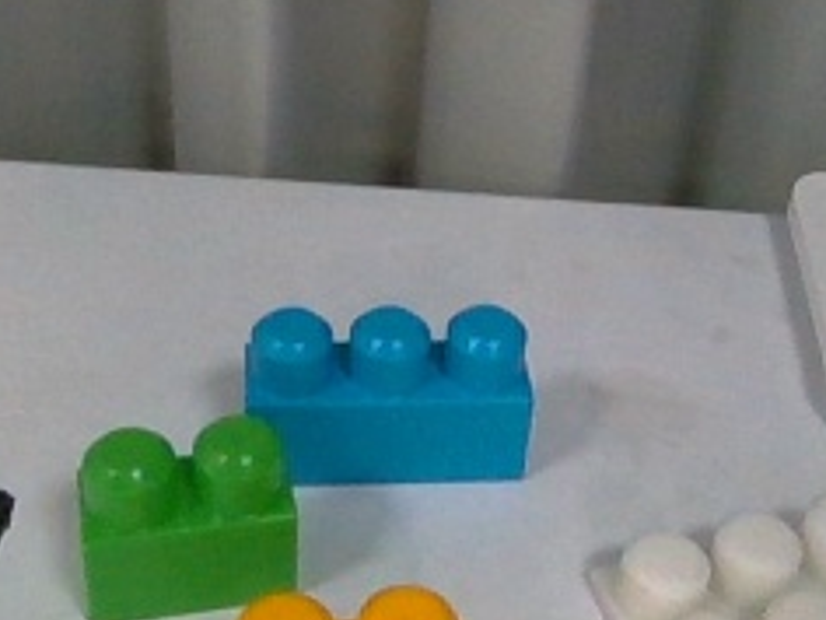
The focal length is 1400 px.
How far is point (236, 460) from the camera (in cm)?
41.7
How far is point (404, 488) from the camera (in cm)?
49.2
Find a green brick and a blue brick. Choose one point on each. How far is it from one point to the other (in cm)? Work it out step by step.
Green brick: pixel (187, 534), depth ≈ 41.5 cm
Blue brick: pixel (383, 404), depth ≈ 46.9 cm
Difference across the image ≈ 6.5 cm
Depth difference = 46.9 - 41.5 = 5.4 cm
Total distance = √(difference across the image² + depth difference²) = √(6.5² + 5.4²) = 8.5 cm
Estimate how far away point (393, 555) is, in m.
0.466
